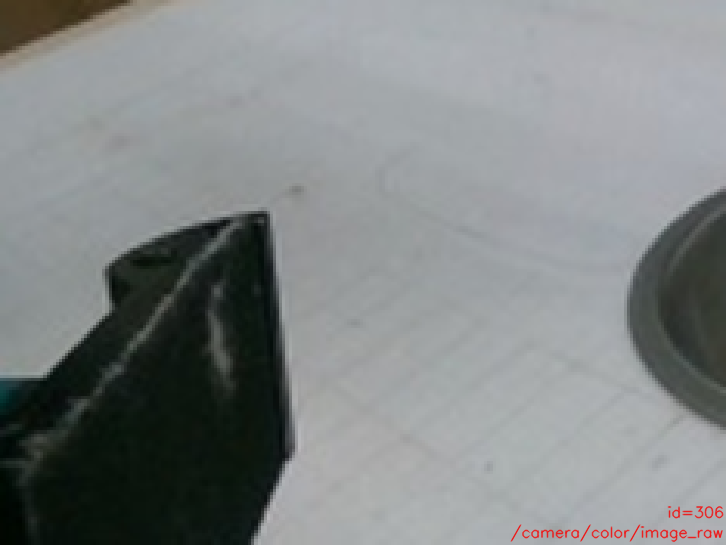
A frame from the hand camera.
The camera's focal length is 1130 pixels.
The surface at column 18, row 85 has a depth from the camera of 668 mm.
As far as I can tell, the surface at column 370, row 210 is 430 mm from the camera.
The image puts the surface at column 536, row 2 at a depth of 571 mm.
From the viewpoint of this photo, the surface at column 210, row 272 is 91 mm away.
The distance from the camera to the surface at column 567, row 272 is 357 mm.
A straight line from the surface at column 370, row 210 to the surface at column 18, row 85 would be 315 mm long.
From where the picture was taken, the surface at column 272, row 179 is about 476 mm away.
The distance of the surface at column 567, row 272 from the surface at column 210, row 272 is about 276 mm.
